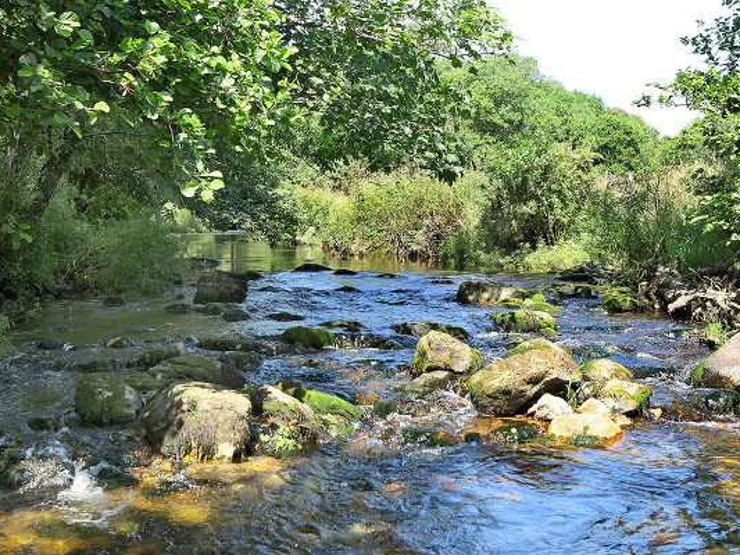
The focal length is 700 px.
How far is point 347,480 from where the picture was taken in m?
6.39

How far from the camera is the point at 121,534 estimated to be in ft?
17.0

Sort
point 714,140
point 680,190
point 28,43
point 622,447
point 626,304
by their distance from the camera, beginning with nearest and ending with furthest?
point 28,43
point 622,447
point 714,140
point 626,304
point 680,190

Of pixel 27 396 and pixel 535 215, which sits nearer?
pixel 27 396

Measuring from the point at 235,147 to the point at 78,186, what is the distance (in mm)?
16862

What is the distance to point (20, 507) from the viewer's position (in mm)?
5597

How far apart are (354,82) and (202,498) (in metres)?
5.57

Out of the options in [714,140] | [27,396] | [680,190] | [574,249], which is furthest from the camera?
[574,249]

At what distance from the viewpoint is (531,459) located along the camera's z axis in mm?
7008

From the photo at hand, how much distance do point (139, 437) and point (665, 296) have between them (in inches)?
491

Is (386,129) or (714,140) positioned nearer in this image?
(386,129)

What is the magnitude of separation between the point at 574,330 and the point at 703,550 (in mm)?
9073

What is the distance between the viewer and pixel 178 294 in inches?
773

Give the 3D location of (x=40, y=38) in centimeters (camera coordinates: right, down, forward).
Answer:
(-230, -167, 494)

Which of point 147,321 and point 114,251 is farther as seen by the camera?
point 114,251

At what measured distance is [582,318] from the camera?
15440 millimetres

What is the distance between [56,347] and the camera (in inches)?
465

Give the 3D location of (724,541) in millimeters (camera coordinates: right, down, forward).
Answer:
(2600, 1942, 5118)

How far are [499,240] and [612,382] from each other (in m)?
20.7

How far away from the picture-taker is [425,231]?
110 ft

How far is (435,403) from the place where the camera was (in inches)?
349

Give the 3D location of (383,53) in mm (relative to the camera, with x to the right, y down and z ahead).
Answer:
(171, -2760, 8639)

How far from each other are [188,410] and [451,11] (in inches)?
222
